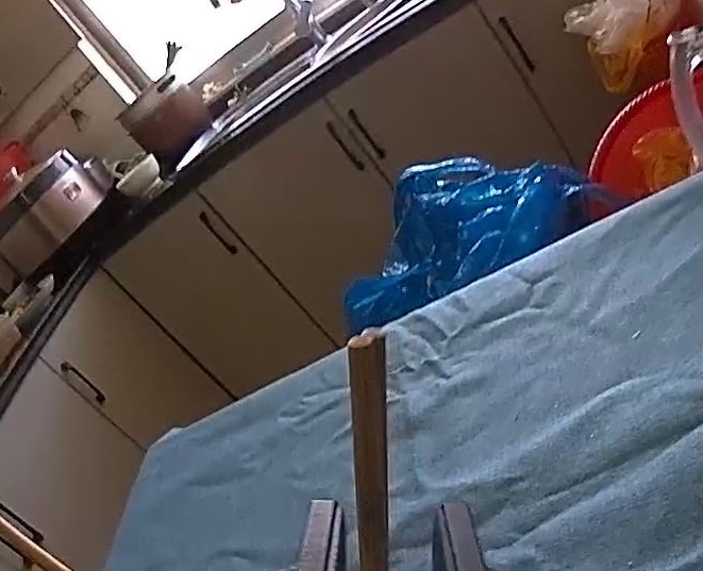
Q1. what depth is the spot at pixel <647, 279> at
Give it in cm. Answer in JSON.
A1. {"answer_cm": 38.4}

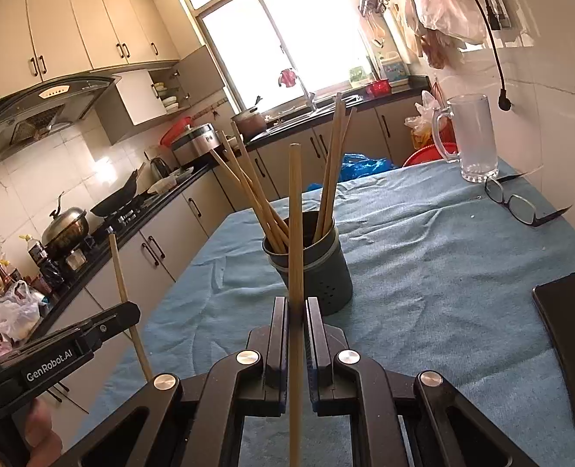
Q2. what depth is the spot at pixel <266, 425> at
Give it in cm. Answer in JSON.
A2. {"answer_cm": 20.4}

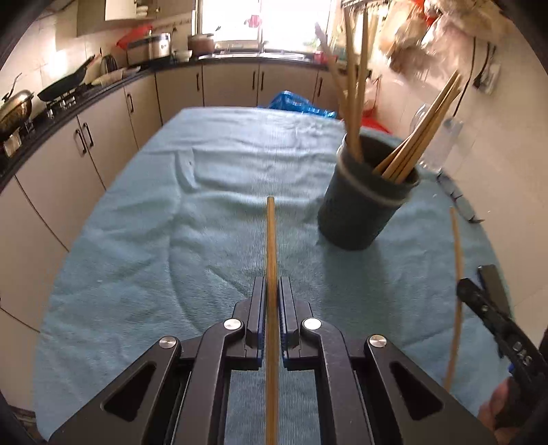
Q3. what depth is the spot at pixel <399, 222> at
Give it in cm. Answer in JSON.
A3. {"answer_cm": 25.7}

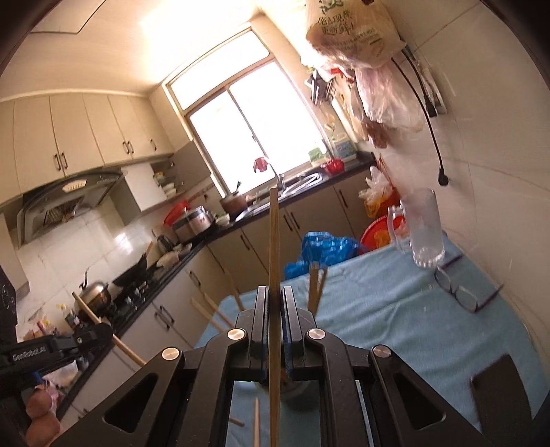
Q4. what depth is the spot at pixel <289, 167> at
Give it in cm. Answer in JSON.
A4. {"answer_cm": 194.1}

